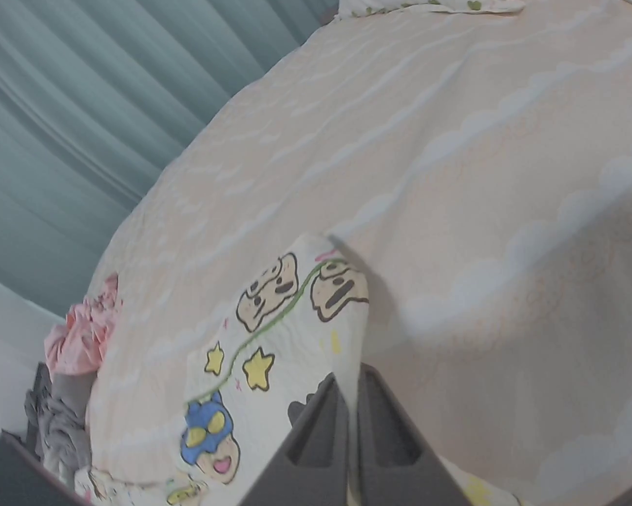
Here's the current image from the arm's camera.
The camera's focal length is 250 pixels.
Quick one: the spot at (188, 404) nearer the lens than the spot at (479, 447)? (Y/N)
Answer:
N.
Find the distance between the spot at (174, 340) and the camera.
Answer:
21.8 cm.
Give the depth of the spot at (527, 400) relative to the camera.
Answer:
6.0 cm.
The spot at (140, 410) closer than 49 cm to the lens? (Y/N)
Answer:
Y.
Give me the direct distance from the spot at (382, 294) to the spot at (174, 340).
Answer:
20.4 cm.
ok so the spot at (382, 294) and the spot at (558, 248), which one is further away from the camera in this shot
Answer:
The spot at (382, 294).
